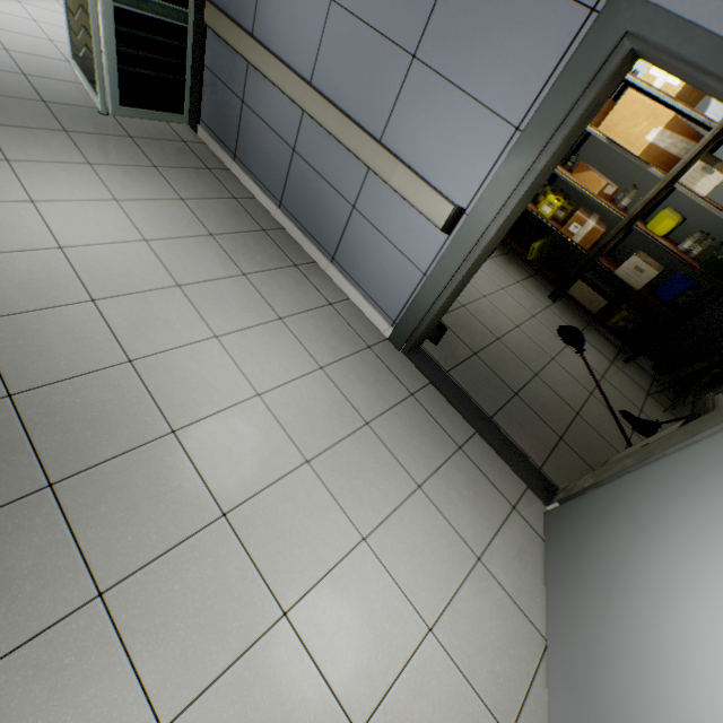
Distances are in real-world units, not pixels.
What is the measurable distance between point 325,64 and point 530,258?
137 inches

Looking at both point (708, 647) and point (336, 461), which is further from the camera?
point (336, 461)

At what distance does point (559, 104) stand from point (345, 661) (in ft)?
8.87

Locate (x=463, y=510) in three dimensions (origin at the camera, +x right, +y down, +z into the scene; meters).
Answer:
(0.63, 0.91, 2.22)

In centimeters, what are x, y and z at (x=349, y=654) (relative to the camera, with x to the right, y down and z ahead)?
(-5, 125, 154)

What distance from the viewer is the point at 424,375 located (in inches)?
113

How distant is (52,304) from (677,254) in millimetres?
5506

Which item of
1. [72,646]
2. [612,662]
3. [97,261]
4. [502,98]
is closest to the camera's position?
[72,646]

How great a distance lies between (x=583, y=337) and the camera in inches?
170

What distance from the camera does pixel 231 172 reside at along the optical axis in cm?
371

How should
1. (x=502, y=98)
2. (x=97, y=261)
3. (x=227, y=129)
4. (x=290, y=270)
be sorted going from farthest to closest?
(x=227, y=129), (x=290, y=270), (x=97, y=261), (x=502, y=98)

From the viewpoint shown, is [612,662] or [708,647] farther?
[612,662]

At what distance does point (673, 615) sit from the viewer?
1.43m

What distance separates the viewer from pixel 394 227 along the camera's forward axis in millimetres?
2627

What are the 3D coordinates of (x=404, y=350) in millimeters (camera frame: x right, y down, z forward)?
(352, -87, 2924)

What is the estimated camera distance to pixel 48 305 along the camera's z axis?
6.59ft

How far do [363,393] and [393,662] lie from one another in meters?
1.44

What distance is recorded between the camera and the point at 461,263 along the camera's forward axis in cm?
234

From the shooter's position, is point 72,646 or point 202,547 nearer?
point 72,646

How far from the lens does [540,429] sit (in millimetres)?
3018

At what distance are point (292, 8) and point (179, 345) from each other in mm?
2579

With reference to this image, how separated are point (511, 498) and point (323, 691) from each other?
1.57 metres

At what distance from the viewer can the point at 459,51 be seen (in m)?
1.98
